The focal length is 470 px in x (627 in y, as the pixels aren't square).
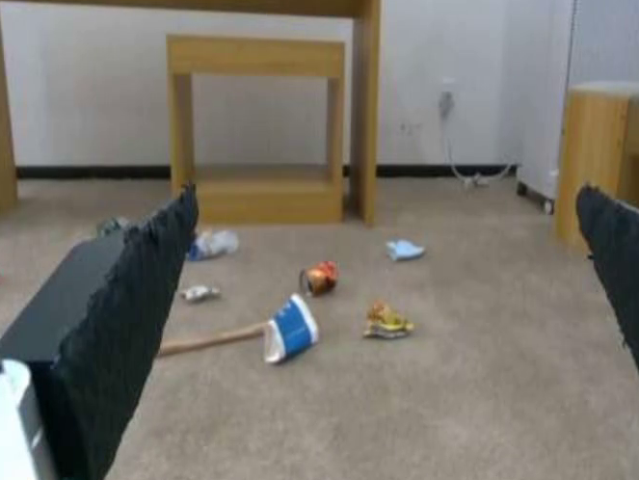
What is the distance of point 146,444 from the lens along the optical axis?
0.759 meters

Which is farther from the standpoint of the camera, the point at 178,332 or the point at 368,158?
the point at 368,158

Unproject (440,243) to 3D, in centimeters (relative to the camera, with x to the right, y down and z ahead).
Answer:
(40.6, 0.8, 151.7)

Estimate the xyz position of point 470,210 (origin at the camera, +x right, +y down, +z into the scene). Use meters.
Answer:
(0.616, -0.090, 1.836)

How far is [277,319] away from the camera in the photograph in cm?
94.5

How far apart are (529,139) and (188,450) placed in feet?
5.661

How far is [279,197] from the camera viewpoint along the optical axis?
63.75 inches

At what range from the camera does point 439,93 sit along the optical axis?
7.290ft

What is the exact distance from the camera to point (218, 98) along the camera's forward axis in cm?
210.0

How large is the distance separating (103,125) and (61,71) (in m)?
0.233

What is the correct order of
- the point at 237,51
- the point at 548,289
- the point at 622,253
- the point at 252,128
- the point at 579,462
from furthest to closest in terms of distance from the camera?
the point at 252,128
the point at 237,51
the point at 548,289
the point at 579,462
the point at 622,253

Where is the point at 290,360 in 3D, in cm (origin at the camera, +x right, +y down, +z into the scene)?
(-5.6, 18.1, 94.7)

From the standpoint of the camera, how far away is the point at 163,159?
6.998 feet

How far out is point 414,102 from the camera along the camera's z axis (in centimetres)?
222.0

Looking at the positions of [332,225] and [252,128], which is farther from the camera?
[252,128]

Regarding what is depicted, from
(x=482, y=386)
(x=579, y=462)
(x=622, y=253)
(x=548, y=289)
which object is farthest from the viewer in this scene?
(x=548, y=289)

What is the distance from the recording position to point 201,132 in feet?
6.968

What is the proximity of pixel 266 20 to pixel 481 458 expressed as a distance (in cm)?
173.7

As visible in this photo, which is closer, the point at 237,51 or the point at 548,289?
the point at 548,289

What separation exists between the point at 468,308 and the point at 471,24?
1.430 meters

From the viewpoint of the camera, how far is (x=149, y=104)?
2.083m

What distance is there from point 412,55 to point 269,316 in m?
1.457

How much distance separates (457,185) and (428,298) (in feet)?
3.579
